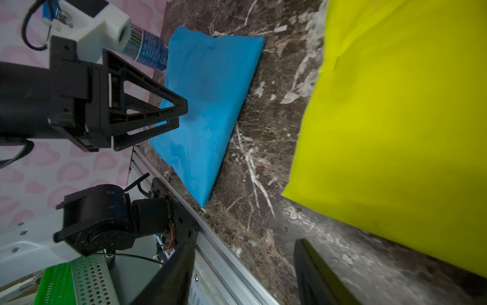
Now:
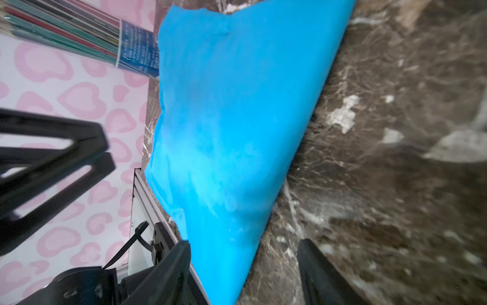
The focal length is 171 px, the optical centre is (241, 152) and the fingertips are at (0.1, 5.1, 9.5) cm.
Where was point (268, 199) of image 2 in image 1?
[228, 128]
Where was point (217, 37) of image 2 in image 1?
[207, 50]
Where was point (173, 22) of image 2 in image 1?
[180, 37]
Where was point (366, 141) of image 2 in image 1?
[266, 100]
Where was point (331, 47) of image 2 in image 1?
[254, 60]
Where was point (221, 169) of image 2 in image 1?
[205, 119]
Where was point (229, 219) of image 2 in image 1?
[207, 144]
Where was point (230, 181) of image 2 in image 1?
[209, 124]
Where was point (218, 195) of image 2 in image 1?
[203, 132]
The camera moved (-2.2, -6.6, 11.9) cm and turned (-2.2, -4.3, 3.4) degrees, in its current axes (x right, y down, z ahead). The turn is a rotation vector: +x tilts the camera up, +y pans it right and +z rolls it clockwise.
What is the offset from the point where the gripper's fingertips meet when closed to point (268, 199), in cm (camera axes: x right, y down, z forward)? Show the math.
In image 1: (228, 128)
Lens distortion: small, but non-square pixels can throw off triangulation
Estimated depth ≈ 11.9 cm
Right of the camera ≈ 1.9 cm
Down from the camera ≈ 3.0 cm
Offset = (right, down, depth) - fingertips = (1.9, 3.0, 11.9) - (0.1, 5.1, 9.5) = (1.8, -2.1, 2.4) cm
Would the fingertips close on that exact spot? no
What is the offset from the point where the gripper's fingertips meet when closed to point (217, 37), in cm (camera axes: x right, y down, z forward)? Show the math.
In image 1: (207, 50)
Lens distortion: small
With the camera's turn undone = (207, 50) rotated by (2.2, 4.3, -3.4) degrees = (213, 44)
Shift in y = 44 - 37 = 7 px, too small to triangulate
Estimated depth ≈ 15.5 cm
Right of the camera ≈ -2.1 cm
Down from the camera ≈ -9.8 cm
Offset = (right, down, depth) - fingertips = (-2.1, -9.8, 15.5) - (0.1, 5.1, 9.5) = (-2.2, -14.9, 6.0) cm
Would the fingertips close on that exact spot? no
